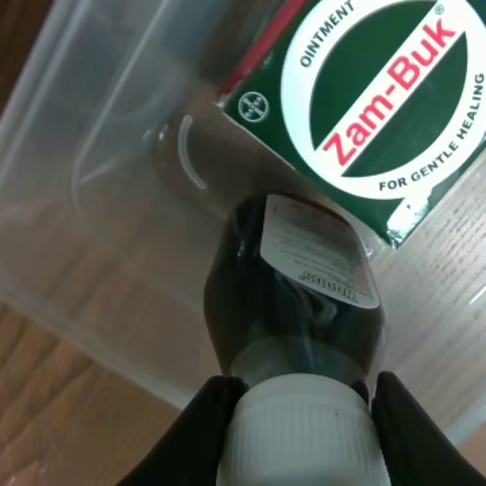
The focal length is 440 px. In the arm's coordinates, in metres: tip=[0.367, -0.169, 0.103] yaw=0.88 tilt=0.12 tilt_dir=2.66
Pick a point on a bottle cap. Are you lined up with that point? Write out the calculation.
Bottle cap: at (301, 439)
Where the gripper would land: (292, 237)
Offset right in the image ~ 0.004 m
Offset up in the image ~ 0.009 m (measured parallel to the ground, though from here the point appears below the landing spot)
Image right, in the arm's axes = (cos(yaw), sin(yaw)) = (cos(0.88), sin(0.88)) = (0.637, 0.771)
Image up, in the arm's axes = (-sin(yaw), cos(yaw)) = (-0.771, 0.637)
Move = offset right * image right + offset up * image up = 0.004 * (0.637, 0.771) + 0.009 * (-0.771, 0.637) = (-0.004, 0.009) m
Goal = tip + move = (0.367, -0.169) + (-0.004, 0.009) = (0.363, -0.160) m
Distance to move = sqrt((-0.004)**2 + 0.009**2) = 0.010 m
Lined up (within 0.02 m)? 0.010 < 0.02, so yes
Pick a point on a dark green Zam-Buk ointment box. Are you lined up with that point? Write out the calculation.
Dark green Zam-Buk ointment box: at (388, 85)
Where the gripper would land: (292, 237)
Offset right in the image ~ 0.025 m
Offset up in the image ~ 0.064 m
Image right, in the arm's axes = (cos(yaw), sin(yaw)) = (cos(0.88), sin(0.88)) = (0.637, 0.771)
Image up, in the arm's axes = (-sin(yaw), cos(yaw)) = (-0.771, 0.637)
Move = offset right * image right + offset up * image up = 0.025 * (0.637, 0.771) + 0.064 * (-0.771, 0.637) = (-0.033, 0.060) m
Goal = tip + move = (0.367, -0.169) + (-0.033, 0.060) = (0.334, -0.109) m
Distance to move = sqrt((-0.033)**2 + 0.060**2) = 0.068 m
Lined up (within 0.02 m)? 0.068 >= 0.02, so no
